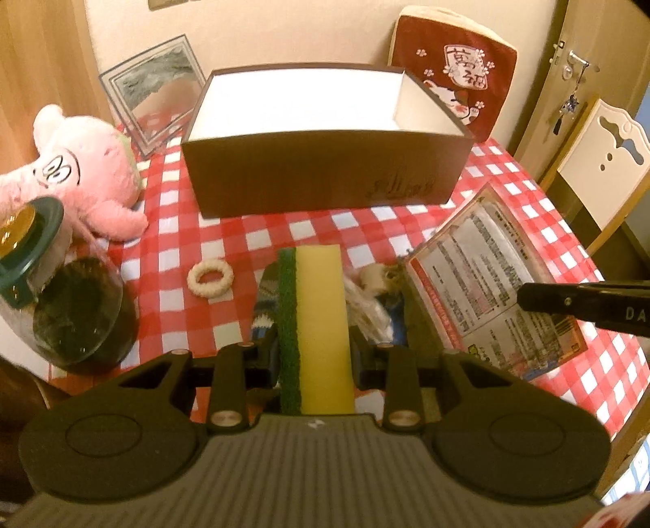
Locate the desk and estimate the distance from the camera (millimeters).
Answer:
[183, 252], 333 millimeters

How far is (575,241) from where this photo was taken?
1.211 feet

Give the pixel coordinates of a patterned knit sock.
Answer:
(264,301)

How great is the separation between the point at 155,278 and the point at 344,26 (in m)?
0.625

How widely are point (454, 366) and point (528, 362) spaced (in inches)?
5.55

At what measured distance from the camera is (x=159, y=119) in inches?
17.35

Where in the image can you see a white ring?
(210, 278)

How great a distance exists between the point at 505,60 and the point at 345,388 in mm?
573

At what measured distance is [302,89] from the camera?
1.525ft

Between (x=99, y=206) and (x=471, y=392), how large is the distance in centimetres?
37.1

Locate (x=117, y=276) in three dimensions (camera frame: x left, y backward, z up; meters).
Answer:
(0.190, -0.245, -0.018)

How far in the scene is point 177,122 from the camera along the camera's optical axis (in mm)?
480

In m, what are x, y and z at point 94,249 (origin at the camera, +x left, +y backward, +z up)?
(0.195, -0.215, 0.007)

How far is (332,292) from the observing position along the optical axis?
136 millimetres

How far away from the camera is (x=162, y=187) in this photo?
397 mm

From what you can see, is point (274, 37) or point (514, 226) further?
point (274, 37)

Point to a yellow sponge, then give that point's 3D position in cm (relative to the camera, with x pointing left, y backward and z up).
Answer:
(321,321), at (-0.3, -12.9, -2.7)

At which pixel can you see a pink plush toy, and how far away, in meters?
(81,179), 0.252 meters

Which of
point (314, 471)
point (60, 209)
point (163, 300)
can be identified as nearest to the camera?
point (314, 471)

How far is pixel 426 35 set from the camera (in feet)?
1.273

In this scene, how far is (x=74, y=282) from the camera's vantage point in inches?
7.04

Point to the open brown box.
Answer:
(325, 175)

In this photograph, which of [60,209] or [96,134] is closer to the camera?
[60,209]
